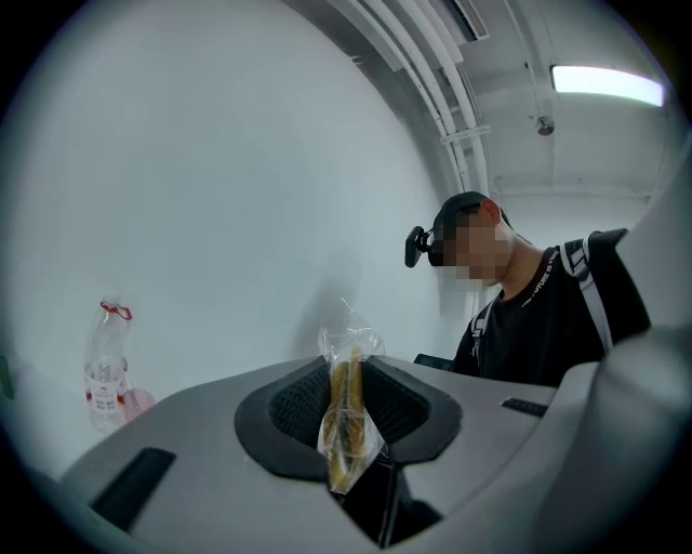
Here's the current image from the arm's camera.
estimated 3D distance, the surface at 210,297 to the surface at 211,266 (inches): 2.7
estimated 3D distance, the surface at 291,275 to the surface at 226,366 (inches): 11.7
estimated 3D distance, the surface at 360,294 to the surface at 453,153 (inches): 61.0
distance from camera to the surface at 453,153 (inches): 43.4
